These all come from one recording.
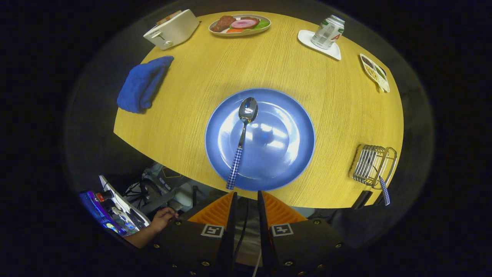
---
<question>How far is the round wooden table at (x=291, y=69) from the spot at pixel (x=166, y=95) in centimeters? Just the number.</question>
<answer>32.9</answer>
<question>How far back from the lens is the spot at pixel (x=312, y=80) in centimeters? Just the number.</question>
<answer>22.9</answer>
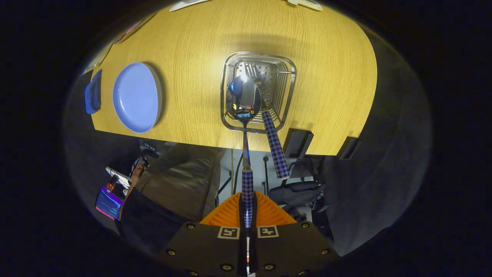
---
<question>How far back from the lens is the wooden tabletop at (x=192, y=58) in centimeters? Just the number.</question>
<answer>16.7</answer>
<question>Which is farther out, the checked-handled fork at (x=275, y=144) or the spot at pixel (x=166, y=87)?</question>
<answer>spot at pixel (x=166, y=87)</answer>
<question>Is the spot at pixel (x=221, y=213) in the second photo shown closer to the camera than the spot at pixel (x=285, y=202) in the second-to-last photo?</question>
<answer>yes</answer>
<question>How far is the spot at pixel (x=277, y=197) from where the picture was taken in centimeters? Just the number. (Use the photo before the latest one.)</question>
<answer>25.3</answer>
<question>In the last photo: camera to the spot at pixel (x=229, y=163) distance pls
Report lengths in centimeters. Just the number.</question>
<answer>126.9</answer>
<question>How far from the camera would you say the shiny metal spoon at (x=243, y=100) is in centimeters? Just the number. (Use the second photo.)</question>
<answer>13.9</answer>
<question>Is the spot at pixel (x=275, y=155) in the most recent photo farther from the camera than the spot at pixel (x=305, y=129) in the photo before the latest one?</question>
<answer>no</answer>
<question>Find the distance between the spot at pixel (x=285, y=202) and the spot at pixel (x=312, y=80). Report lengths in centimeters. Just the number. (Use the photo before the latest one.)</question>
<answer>33.2</answer>
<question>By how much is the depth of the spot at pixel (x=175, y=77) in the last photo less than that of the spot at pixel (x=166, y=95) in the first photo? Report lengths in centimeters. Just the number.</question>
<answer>7.3</answer>
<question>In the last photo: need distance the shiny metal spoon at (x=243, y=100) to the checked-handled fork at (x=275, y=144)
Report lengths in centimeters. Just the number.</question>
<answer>6.8</answer>
